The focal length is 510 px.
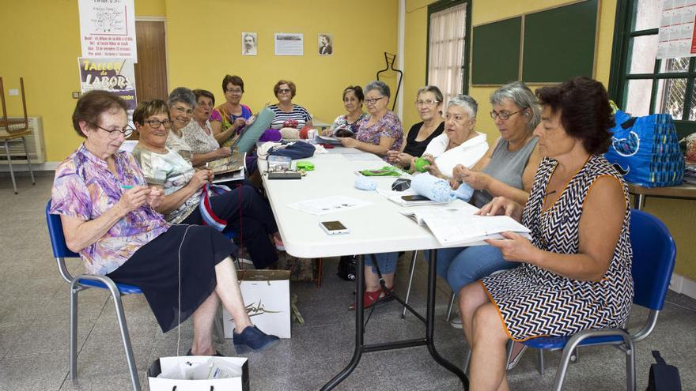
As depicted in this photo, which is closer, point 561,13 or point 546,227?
point 546,227

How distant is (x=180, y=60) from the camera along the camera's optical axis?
7.27 meters

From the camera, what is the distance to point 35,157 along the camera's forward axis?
6.88 m

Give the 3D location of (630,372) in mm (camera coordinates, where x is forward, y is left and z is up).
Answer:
(1555, -868, -544)

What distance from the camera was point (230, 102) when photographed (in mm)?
4973

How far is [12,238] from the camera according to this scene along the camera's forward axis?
4.11 meters

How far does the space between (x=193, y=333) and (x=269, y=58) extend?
5722 millimetres

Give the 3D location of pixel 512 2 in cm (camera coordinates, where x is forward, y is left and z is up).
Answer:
(486, -158, 185)

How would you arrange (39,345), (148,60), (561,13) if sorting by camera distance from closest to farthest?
(39,345)
(561,13)
(148,60)

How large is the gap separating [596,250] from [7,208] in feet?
18.2

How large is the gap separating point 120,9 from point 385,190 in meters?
2.51

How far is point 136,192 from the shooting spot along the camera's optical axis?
5.95ft

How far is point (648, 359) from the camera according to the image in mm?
2264

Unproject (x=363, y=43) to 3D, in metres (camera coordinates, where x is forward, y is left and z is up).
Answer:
(7.84, -0.24, 2.35)

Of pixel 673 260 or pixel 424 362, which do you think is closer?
pixel 673 260

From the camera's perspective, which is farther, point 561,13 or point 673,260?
point 561,13

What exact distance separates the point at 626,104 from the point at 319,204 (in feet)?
8.71

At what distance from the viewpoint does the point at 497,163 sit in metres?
2.41

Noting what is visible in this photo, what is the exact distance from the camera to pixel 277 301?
237 centimetres

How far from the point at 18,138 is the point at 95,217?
5981 millimetres

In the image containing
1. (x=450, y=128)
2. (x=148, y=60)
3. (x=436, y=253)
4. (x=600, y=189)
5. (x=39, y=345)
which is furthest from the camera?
(x=148, y=60)

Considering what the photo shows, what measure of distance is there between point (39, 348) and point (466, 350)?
1995 millimetres

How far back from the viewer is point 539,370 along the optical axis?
2154 millimetres
